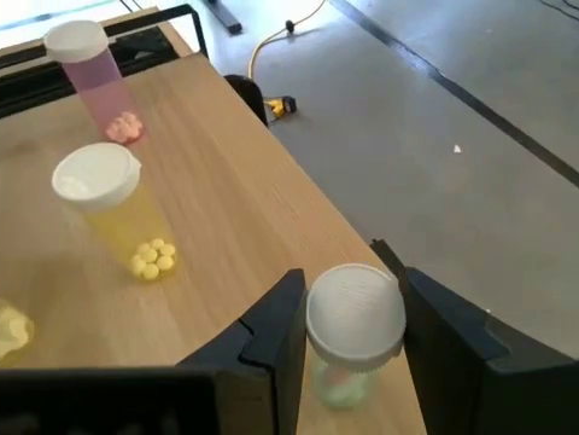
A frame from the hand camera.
**Question:** checking depth order, pixel [554, 226] or pixel [322, 259] nearer the camera?
**Answer:** pixel [322, 259]

**Question:** which is nearer, pixel [35, 155] or pixel [270, 27]
**Answer:** pixel [35, 155]

**Question:** How much distance separates the camera from pixel [245, 121]? Use mm. No need to be exact.
**Answer:** 238 millimetres

**Question:** Give the 3D distance separating pixel [270, 27] and pixel [245, 121]. Use mm. No need to be exact.
**Answer:** 2172 millimetres

**Question:** How far is pixel [416, 218] from me, looking through this camera? Use mm. No need to be exact.
**Answer:** 1375 millimetres

**Question:** Next, the distance between pixel [35, 155] and pixel [416, 218]. Use mm. No need to be exact.
**Answer:** 1294 millimetres

